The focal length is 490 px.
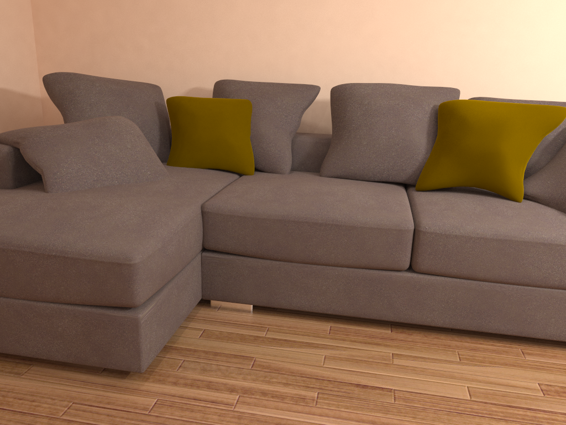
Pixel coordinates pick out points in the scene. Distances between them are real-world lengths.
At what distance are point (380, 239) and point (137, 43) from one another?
2509mm

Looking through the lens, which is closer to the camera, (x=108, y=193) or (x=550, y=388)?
(x=550, y=388)

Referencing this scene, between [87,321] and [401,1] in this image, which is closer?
[87,321]

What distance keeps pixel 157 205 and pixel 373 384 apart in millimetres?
1201

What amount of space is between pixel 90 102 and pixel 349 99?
154 cm

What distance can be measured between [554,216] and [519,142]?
0.42 metres

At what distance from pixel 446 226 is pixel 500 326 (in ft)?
1.74

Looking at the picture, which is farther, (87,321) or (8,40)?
(8,40)

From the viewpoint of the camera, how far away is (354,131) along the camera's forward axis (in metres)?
2.88

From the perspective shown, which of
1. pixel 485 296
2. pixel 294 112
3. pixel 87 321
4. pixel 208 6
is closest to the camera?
pixel 87 321

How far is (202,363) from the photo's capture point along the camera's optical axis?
2028mm

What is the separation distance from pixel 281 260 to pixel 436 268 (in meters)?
0.71

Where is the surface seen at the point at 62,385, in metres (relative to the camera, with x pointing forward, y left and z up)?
(1.86, 0.84, -0.66)

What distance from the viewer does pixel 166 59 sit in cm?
363

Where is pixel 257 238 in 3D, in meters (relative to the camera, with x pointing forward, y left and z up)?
(2.30, 0.12, -0.12)

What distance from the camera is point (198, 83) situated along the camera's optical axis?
364 cm

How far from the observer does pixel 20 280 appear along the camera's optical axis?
184 centimetres

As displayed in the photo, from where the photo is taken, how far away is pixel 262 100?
3.11 metres

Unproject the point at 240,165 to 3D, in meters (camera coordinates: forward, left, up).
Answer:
(2.97, 0.26, 0.29)

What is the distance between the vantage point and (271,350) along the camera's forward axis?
2.14 meters

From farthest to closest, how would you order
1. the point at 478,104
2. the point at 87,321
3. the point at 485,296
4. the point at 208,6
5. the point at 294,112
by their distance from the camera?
1. the point at 208,6
2. the point at 294,112
3. the point at 478,104
4. the point at 485,296
5. the point at 87,321

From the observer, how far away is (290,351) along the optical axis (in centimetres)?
213

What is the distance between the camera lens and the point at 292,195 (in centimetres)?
243
